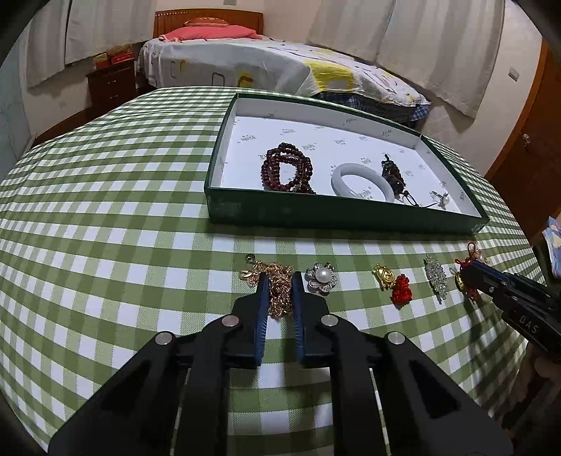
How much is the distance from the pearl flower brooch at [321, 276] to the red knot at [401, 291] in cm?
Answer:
6.2 cm.
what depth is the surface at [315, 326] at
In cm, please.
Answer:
7.8 cm.
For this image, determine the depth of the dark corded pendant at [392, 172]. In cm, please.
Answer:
23.9 cm.
